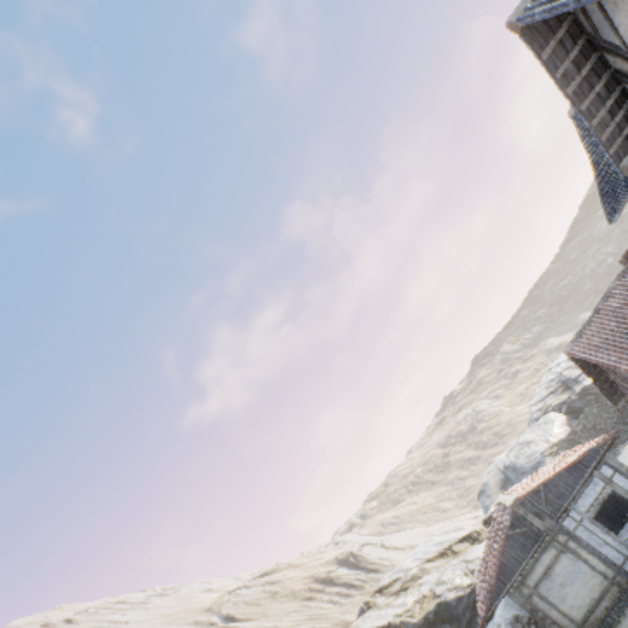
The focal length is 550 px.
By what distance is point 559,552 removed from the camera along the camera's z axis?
55.4ft

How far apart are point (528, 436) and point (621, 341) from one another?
25200 mm

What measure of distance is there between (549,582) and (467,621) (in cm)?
1164

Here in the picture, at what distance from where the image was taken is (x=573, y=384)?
43314 millimetres

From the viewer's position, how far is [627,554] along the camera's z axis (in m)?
16.3

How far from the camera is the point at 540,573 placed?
665 inches

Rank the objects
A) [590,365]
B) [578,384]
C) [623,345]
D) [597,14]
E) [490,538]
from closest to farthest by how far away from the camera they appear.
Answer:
[597,14], [623,345], [590,365], [490,538], [578,384]

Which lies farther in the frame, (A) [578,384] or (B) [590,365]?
(A) [578,384]

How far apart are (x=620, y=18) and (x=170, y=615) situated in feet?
261

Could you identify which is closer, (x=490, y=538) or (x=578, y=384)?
(x=490, y=538)

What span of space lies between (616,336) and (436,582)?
18.6m

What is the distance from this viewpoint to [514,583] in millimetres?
17070

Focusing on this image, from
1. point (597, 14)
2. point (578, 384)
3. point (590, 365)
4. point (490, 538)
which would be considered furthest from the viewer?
point (578, 384)

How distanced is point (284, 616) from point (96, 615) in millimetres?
34120

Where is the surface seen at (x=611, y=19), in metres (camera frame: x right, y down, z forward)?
(5.43, -5.25, 10.03)

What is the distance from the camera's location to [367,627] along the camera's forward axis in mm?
28542

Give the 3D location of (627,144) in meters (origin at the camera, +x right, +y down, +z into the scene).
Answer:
(6.52, -3.46, 11.21)

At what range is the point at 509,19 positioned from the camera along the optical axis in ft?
33.6

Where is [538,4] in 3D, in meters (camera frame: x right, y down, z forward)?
(3.99, -5.35, 9.87)

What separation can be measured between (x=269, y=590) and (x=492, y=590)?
54169mm

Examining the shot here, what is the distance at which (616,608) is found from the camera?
15707 millimetres

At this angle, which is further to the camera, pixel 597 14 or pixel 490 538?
pixel 490 538

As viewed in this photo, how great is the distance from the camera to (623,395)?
21.0m
